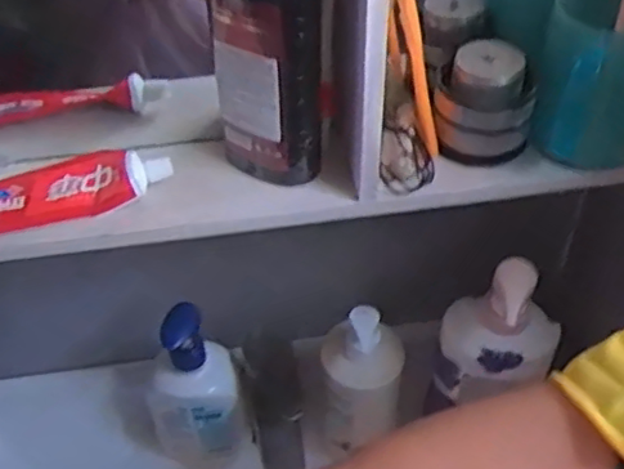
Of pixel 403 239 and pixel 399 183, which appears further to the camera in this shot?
pixel 403 239

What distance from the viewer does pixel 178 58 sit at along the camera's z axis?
0.947 m

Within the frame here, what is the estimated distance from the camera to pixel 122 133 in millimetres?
553

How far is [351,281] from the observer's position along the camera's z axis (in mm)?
703

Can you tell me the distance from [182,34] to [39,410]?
48.5 centimetres

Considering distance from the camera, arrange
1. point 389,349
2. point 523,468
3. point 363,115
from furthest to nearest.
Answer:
1. point 389,349
2. point 363,115
3. point 523,468

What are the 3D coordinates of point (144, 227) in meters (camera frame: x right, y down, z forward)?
(-0.111, -0.005, 0.471)

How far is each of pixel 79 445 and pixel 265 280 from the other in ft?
0.855

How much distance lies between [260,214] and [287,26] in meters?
0.134

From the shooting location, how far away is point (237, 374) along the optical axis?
2.217 ft

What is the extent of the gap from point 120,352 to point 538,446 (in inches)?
19.77

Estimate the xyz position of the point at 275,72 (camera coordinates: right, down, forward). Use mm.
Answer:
(-22, -98, 433)

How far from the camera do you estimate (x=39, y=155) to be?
0.547 metres

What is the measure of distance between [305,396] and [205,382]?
99 millimetres

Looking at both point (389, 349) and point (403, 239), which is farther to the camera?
point (403, 239)

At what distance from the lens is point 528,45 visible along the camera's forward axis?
19.24 inches

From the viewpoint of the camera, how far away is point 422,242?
0.697 meters

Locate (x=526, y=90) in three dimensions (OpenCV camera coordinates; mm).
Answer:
(144, -96, 482)

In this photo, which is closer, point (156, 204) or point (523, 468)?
point (523, 468)

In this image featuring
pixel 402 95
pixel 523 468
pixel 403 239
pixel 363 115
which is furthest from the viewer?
pixel 403 239

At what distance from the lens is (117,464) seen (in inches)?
28.42

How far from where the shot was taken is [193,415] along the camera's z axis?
0.642 metres

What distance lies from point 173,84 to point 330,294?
0.858 feet
